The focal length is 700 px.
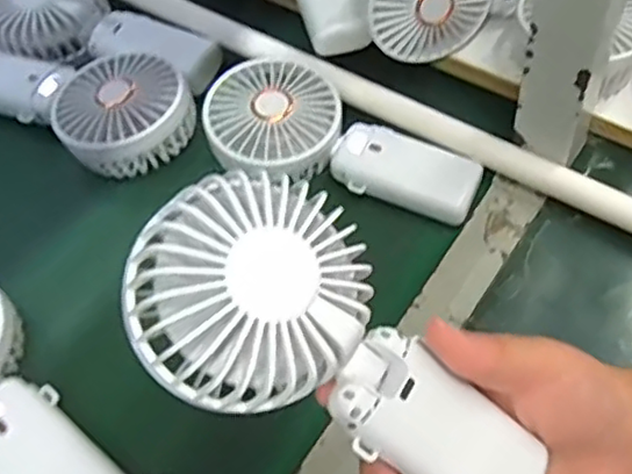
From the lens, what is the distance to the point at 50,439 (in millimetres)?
379

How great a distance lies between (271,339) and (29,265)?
27.3 cm

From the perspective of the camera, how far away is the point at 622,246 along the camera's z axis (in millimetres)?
409

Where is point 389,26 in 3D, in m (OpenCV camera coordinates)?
(0.049, -0.137, 0.451)

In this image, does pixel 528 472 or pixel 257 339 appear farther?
pixel 528 472

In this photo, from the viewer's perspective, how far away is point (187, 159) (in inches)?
19.30

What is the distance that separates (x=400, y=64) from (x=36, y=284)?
0.273m

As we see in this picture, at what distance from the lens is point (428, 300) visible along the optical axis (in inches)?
16.17

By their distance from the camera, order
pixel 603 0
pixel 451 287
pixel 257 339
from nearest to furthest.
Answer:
pixel 257 339 → pixel 603 0 → pixel 451 287

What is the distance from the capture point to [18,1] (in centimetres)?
54.4

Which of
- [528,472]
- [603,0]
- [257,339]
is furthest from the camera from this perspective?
[603,0]

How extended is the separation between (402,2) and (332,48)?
65mm

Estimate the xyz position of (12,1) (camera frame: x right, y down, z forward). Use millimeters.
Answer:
(-221, -174, 546)

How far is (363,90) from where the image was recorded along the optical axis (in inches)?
18.88

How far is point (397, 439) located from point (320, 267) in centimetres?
7.2

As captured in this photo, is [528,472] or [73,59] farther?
[73,59]

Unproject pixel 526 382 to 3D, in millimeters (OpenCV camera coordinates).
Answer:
(85, 59, 275)

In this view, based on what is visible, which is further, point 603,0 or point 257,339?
point 603,0

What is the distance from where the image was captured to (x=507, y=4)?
46.5 centimetres

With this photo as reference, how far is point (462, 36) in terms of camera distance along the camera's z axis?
472mm

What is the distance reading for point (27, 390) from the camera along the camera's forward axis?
1.300 feet

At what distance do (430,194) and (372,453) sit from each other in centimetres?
20.6

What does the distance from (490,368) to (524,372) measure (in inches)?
0.55
